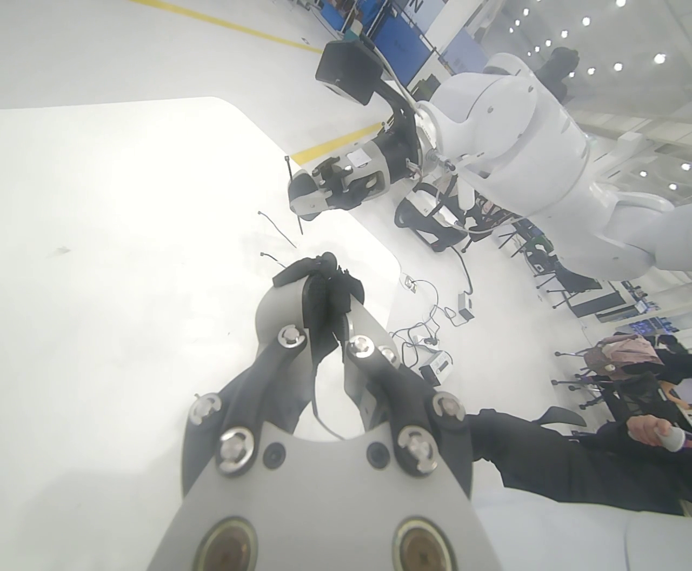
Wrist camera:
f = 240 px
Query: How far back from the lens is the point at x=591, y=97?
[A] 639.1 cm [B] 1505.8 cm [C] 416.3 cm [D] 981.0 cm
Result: [C]
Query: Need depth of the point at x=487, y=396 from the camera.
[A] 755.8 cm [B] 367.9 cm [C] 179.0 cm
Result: [C]
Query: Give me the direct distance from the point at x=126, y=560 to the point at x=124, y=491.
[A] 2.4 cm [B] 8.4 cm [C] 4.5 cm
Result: [C]
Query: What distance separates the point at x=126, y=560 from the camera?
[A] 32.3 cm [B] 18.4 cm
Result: [B]
